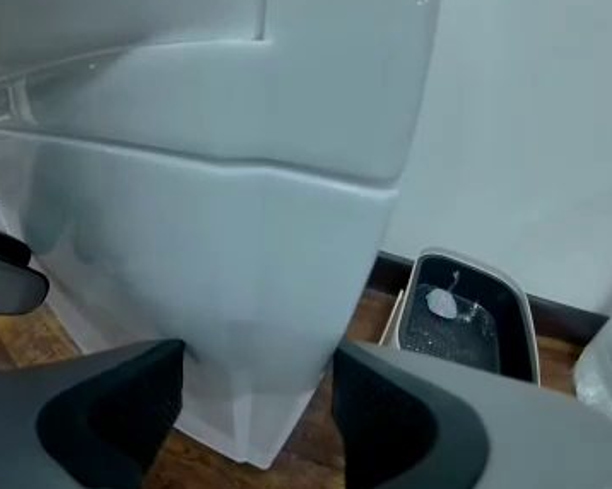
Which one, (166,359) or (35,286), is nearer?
(166,359)

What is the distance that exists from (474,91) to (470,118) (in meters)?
0.04

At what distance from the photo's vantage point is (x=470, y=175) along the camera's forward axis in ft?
1.20

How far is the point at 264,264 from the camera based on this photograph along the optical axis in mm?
65

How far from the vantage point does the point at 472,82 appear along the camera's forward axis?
29.3cm

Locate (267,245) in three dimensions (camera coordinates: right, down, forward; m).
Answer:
(-0.009, 0.000, 0.062)

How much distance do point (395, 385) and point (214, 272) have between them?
0.06m

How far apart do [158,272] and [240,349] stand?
0.130 ft

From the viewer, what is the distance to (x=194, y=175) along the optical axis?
5.5cm

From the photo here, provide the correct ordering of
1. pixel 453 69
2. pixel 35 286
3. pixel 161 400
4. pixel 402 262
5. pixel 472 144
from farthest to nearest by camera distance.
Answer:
1. pixel 402 262
2. pixel 472 144
3. pixel 453 69
4. pixel 35 286
5. pixel 161 400

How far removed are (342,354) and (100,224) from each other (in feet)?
0.32

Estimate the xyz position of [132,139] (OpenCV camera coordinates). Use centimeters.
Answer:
(-4.7, -2.9, 5.7)

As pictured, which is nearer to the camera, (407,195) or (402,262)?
(407,195)

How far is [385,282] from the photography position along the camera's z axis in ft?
1.75

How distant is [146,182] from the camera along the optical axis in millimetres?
60

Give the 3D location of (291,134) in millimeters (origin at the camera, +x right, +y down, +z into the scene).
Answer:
(-3, -22, 48)

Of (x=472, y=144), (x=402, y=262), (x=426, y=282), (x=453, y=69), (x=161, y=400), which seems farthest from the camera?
(x=402, y=262)

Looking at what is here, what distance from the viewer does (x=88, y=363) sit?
5.0 cm

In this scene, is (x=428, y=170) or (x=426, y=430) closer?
(x=426, y=430)

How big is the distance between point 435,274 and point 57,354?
0.64 meters

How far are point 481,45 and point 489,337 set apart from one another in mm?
403

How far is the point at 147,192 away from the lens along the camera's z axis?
0.06 metres

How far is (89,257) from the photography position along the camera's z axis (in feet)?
0.29
